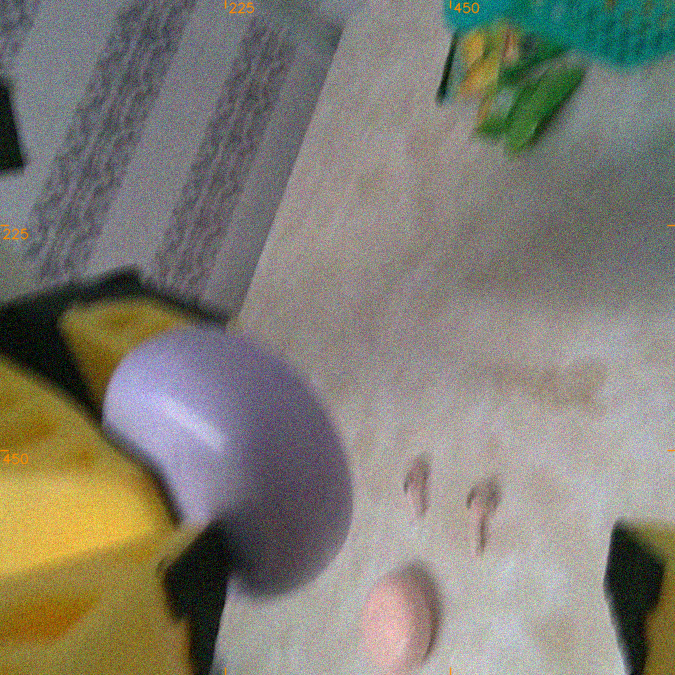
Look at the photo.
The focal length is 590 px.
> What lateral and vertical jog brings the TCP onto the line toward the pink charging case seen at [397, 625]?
left: 0.9 centimeters, down: 20.0 centimeters
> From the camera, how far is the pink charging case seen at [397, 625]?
30.8 centimeters
